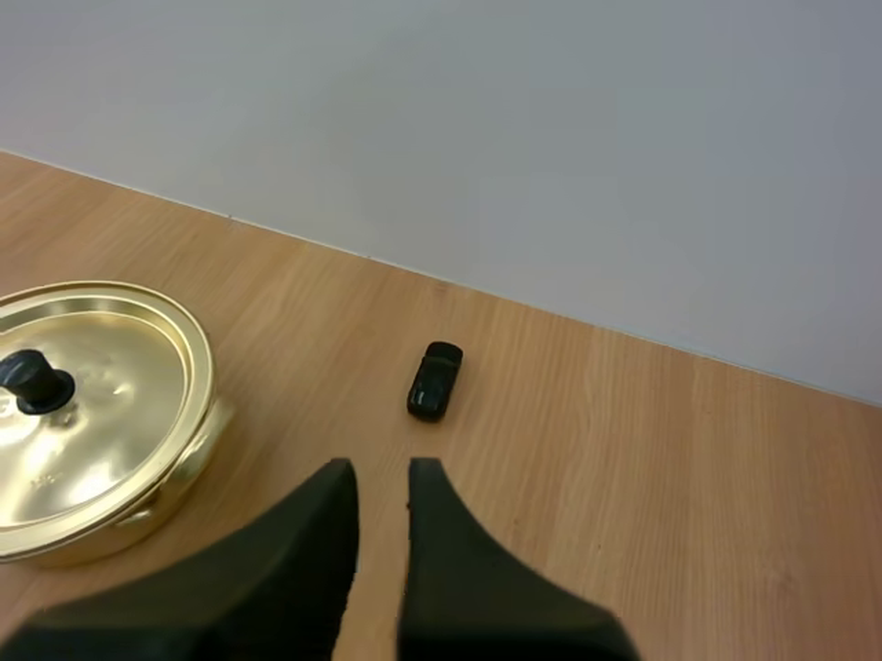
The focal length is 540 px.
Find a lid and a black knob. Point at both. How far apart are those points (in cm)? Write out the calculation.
Lid: at (108, 371), depth ~ 29.2 cm
Black knob: at (44, 389), depth ~ 26.8 cm
Offset in the image plane ~ 1.9 cm
Depth offset = 29.2 - 26.8 = 2.4 cm
Total distance = sqrt(offset in the image plane**2 + depth offset**2) = sqrt(1.9**2 + 2.4**2) = 3.1 cm
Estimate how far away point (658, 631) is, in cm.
30.0
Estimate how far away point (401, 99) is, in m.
0.350
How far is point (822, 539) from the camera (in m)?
0.341
